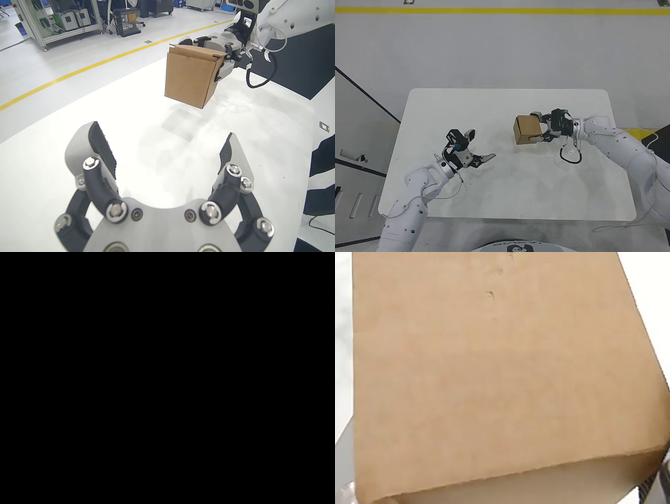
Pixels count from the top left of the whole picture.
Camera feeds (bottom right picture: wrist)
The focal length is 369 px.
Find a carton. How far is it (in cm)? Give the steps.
Location: (496, 350)
Opposite edges: (353, 391), (665, 379)
Apparent size = √((665 - 353)² + (391 - 379)²) = 312 px
True size ≈ 7.7 cm
Depth = focal length × true size / apparent size = 369 × 7.7 / 312 = 9.1 cm
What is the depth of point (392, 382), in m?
0.087
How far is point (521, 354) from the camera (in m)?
0.094
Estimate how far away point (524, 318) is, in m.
0.100
